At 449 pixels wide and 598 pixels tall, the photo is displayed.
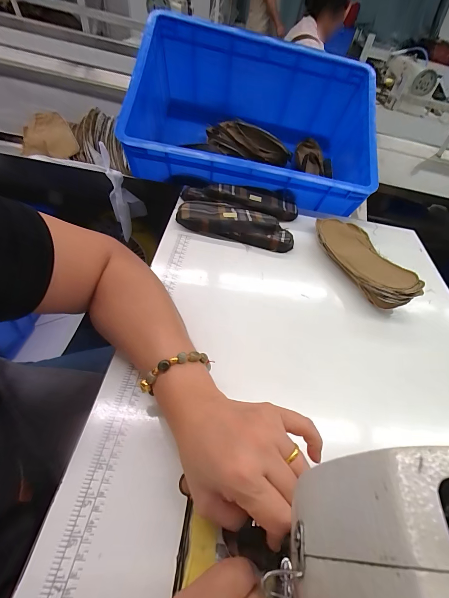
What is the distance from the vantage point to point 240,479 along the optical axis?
0.585ft

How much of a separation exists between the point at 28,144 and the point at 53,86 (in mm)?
209

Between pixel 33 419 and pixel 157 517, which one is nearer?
pixel 157 517

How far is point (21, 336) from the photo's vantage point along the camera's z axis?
68.9 cm

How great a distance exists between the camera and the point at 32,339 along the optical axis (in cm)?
71.9

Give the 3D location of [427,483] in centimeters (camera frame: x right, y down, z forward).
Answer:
(6.0, 5.5, 7.5)

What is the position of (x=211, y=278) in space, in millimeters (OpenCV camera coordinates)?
(-19, -34, 463)

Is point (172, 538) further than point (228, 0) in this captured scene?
No

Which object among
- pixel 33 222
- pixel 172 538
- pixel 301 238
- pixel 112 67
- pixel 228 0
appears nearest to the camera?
pixel 172 538

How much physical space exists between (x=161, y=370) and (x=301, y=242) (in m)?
0.37

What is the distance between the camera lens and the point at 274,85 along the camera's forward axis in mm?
723

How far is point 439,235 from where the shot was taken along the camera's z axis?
148.1 centimetres

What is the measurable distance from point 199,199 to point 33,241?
1.084 feet

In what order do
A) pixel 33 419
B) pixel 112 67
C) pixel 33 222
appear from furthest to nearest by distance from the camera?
pixel 112 67 → pixel 33 419 → pixel 33 222

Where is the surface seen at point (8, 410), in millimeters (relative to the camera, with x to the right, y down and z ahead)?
(-285, 150, 383)

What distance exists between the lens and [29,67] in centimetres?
77.5

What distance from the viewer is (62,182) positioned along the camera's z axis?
623 millimetres

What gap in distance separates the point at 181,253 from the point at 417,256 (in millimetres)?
478

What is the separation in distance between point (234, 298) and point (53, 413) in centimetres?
31.0

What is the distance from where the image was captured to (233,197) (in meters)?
0.53

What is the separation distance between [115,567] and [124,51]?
100.5cm

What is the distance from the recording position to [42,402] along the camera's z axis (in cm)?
39.9

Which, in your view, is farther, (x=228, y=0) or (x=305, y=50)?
(x=228, y=0)
